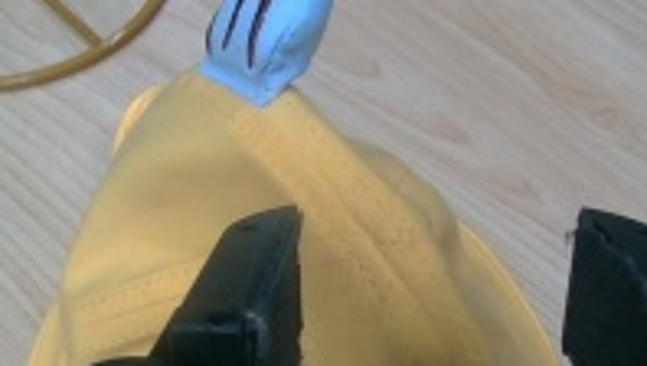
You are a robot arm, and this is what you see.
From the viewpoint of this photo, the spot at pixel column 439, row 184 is 11.6 in away.
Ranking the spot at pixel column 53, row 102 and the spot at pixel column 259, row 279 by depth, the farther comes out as the spot at pixel column 53, row 102.
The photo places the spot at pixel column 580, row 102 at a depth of 12.8 in.
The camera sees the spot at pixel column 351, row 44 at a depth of 12.9 in.
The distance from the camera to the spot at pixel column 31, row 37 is 12.3 in.
